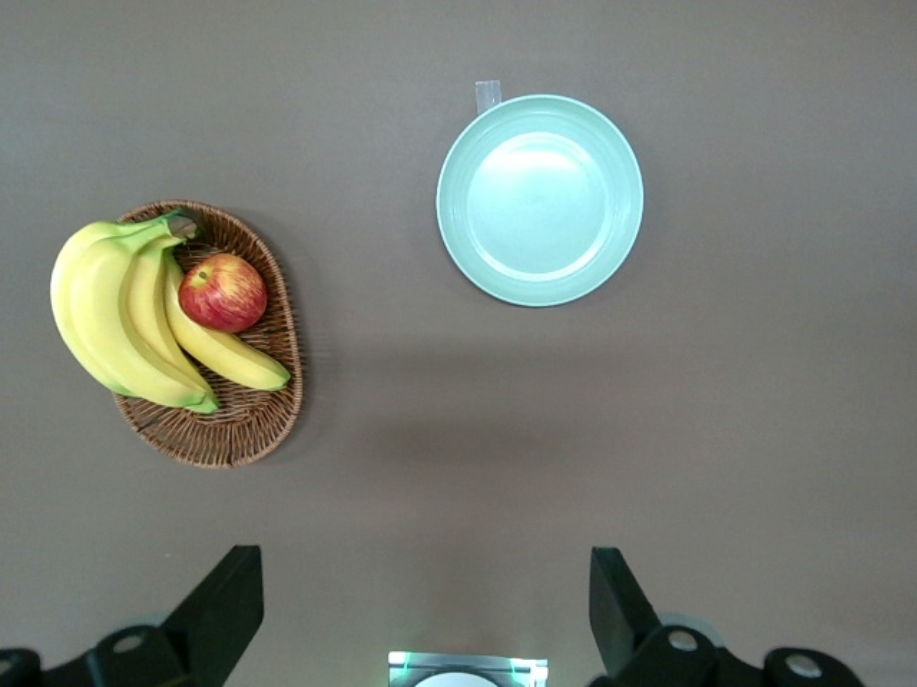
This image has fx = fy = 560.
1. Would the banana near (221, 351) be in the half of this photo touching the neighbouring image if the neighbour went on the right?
no
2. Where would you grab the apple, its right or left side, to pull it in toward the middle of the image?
right
